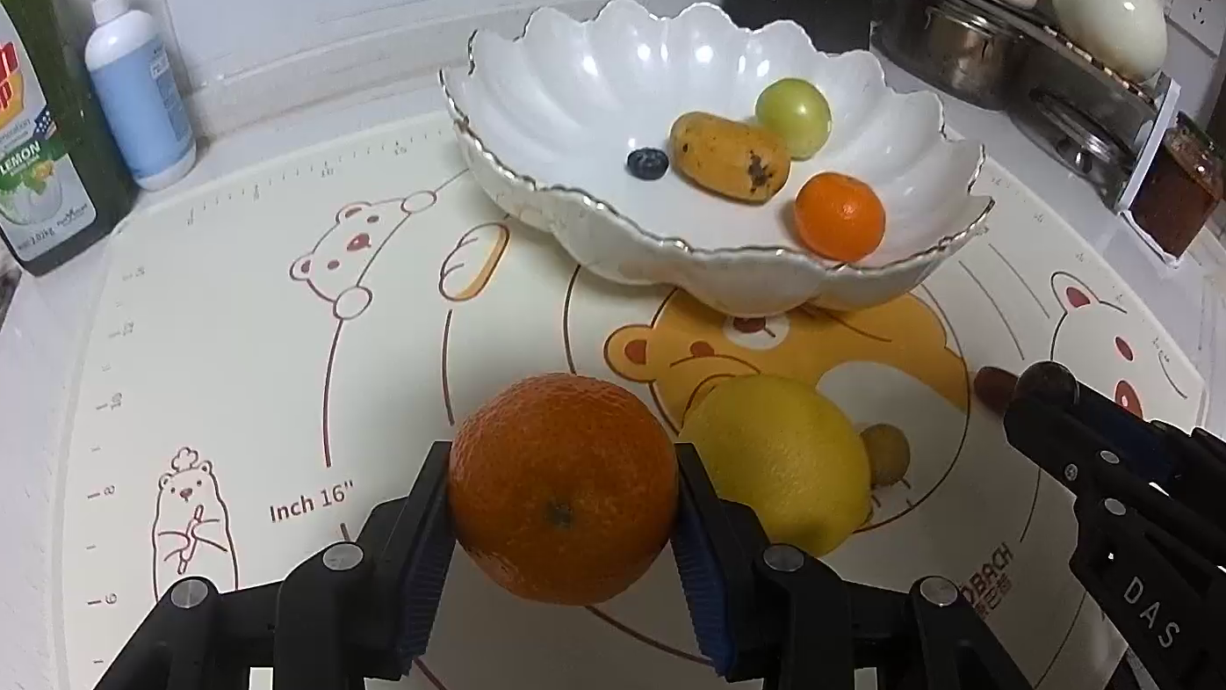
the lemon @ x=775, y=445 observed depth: 13 cm.
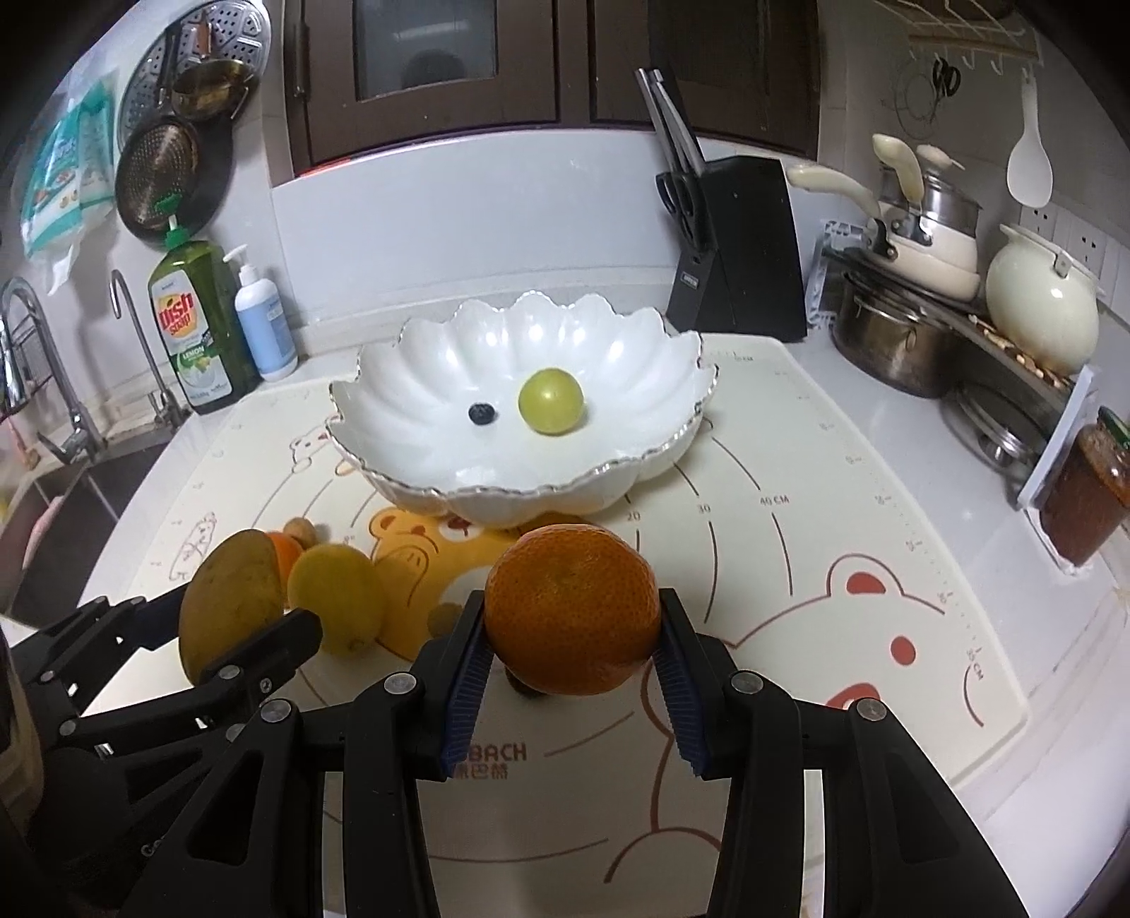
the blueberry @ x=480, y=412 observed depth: 34 cm.
